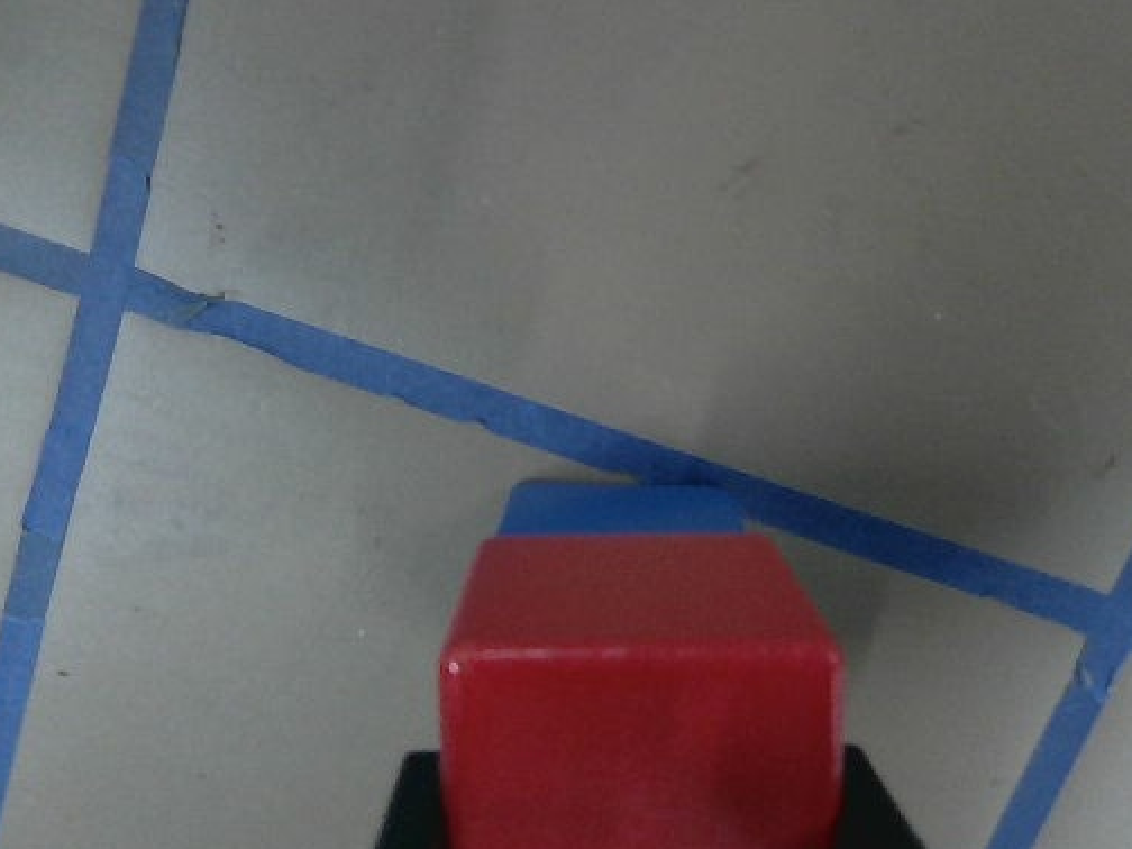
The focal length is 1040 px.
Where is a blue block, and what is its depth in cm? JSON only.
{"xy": [616, 504], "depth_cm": 21.6}
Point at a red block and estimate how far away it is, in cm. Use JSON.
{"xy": [638, 769], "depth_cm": 13.0}
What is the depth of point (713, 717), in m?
0.129
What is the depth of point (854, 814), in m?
0.134
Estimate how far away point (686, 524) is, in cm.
20.3
